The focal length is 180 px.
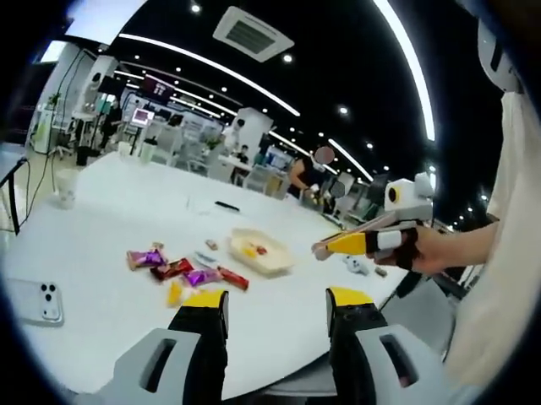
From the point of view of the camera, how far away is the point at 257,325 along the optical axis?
0.888ft

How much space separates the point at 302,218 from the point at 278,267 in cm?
84.7

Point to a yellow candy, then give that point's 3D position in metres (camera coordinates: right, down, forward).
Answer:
(174, 292), at (-0.162, 0.141, 0.237)

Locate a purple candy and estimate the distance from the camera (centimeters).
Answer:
(148,257), 26.6 centimeters

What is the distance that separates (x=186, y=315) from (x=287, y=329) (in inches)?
11.74

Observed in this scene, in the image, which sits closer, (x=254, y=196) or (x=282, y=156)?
(x=254, y=196)

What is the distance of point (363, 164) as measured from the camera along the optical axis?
16.302 ft

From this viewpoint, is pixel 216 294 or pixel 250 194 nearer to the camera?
pixel 216 294

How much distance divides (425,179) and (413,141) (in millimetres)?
4040

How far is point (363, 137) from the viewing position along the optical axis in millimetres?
3946

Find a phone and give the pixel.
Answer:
(35, 300)

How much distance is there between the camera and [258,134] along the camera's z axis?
15.959 feet

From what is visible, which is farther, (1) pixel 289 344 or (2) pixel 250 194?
(2) pixel 250 194

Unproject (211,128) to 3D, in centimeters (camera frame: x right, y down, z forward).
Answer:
(-187.4, -235.0, 484.4)

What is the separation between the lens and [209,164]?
2.623 meters

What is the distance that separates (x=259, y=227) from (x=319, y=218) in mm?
945

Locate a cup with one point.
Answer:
(63, 187)

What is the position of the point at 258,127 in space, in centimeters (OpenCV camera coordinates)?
(-45.1, -228.6, 486.6)

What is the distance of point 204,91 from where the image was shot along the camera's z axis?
4.503 meters

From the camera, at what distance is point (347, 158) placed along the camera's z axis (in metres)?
4.978

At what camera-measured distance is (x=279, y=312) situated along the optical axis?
12.78 inches
